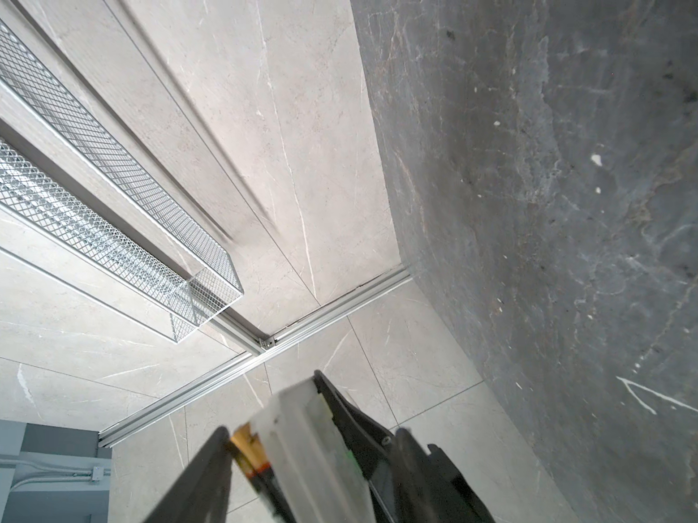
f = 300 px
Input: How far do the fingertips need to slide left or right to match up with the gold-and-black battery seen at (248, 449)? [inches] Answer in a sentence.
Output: The left/right displacement of the gold-and-black battery seen at (248, 449) relative to the tool tip is 0.6in left.
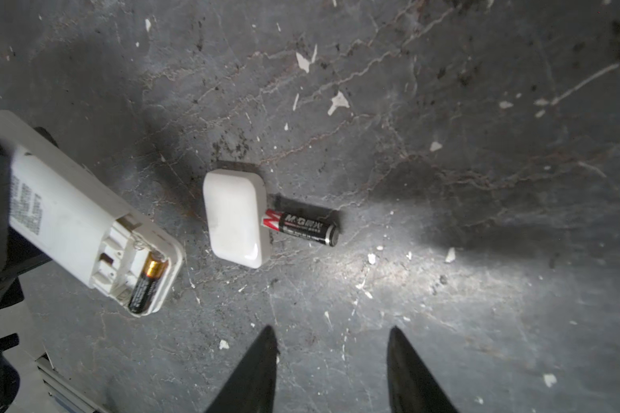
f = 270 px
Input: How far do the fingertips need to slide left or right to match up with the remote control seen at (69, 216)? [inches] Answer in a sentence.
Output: The left/right displacement of the remote control seen at (69, 216) relative to the tool tip is 5.3in left.
